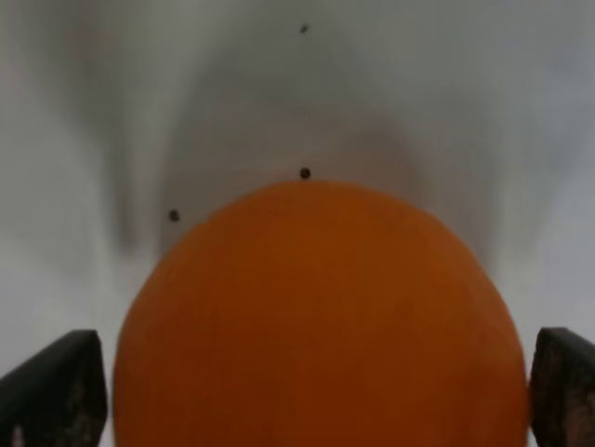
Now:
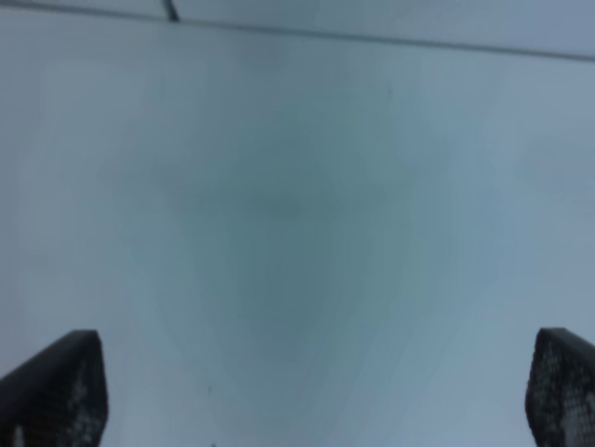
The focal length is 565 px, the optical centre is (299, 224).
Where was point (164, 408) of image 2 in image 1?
[171, 54]
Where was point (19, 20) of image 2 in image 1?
out of view
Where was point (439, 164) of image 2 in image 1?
out of view
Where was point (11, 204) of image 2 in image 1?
out of view
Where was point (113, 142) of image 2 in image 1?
out of view
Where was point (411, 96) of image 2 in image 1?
out of view
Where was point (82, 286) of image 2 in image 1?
out of view
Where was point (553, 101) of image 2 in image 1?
out of view
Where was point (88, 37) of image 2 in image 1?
out of view
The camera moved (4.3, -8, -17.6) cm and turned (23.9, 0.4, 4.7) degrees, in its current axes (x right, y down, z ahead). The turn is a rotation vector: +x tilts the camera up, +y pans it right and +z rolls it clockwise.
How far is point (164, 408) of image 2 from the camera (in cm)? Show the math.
In image 1: (171, 54)
Lens distortion: small
With the camera's turn undone = (171, 54) rotated by (-23.9, -0.4, -4.7) degrees = (167, 305)
Shift in y = 305 - 408 = -103 px
Pixels from centre = 305 - 224 = 81 px
Depth = (focal length × move down - pixels from centre × move ahead) / shift = (565 × (-8) - 81 × (-17.6)) / (-103) = (-4520 - (-1425.6)) / (-103) = -3094.4 / (-103) = 30.0 cm
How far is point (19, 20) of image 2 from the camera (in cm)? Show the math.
In image 1: out of view, so can't triangulate
Depth ≈ 31.2 cm
